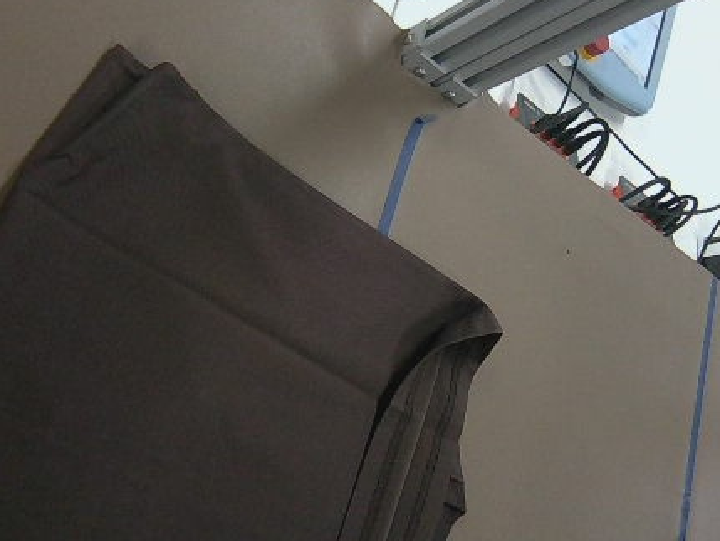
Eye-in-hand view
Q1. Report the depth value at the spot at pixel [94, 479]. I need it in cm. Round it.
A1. 41 cm

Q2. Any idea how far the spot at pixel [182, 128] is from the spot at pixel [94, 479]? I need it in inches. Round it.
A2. 8 in

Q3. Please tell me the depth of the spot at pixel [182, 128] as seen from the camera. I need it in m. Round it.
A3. 0.47 m

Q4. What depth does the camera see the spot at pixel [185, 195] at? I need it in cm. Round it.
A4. 47 cm

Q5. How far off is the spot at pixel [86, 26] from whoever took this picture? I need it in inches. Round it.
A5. 18 in

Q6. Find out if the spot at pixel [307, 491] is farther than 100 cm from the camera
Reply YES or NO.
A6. NO

